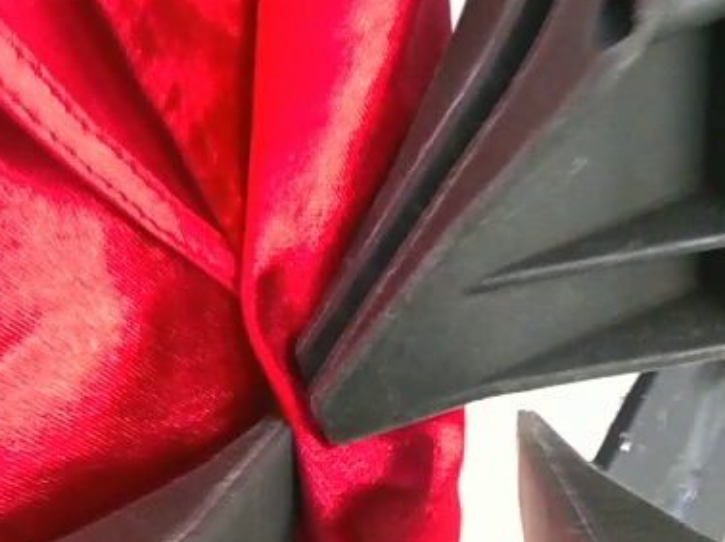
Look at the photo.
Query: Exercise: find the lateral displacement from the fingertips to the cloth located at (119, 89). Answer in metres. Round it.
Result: Best guess: 0.04 metres to the left.
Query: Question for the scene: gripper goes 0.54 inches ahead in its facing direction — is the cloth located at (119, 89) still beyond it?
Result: yes
